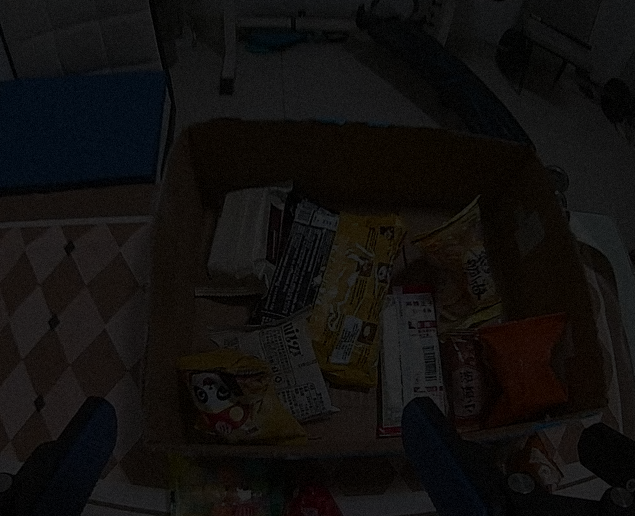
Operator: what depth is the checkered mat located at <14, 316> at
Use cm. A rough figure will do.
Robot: 32
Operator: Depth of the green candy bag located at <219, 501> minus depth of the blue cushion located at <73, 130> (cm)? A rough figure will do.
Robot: -45
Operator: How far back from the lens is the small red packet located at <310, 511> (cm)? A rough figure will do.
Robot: 26
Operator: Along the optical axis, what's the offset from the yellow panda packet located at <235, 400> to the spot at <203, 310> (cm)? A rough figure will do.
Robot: 10
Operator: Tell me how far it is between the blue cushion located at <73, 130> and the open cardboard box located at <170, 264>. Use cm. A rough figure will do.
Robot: 65
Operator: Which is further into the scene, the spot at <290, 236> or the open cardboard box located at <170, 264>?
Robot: spot at <290, 236>
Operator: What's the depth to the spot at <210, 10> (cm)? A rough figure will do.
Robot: 169
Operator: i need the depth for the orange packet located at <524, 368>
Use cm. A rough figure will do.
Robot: 28
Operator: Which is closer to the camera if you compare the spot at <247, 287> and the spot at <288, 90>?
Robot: spot at <247, 287>
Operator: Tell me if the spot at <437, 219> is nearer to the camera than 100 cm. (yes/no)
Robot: yes
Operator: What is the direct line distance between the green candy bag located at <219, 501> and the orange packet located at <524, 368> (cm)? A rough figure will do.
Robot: 26
